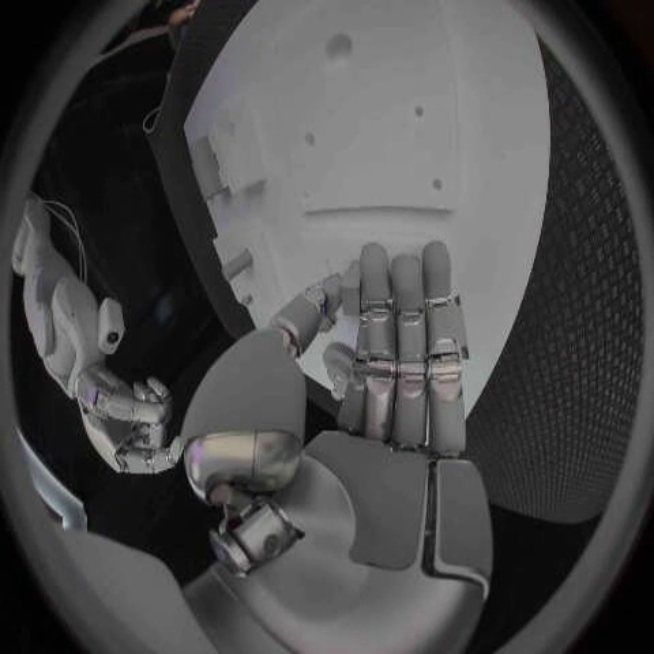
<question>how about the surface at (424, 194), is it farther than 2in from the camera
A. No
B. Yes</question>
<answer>B. Yes</answer>
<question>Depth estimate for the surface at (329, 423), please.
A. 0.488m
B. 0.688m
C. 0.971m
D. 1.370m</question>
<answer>B. 0.688m</answer>
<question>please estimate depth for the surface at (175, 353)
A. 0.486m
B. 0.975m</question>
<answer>B. 0.975m</answer>
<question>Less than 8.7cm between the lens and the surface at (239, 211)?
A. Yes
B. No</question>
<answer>B. No</answer>
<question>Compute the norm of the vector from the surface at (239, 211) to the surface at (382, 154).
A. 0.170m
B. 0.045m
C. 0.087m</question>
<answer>A. 0.170m</answer>
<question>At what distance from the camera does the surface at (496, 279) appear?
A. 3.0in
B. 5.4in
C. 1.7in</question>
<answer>A. 3.0in</answer>
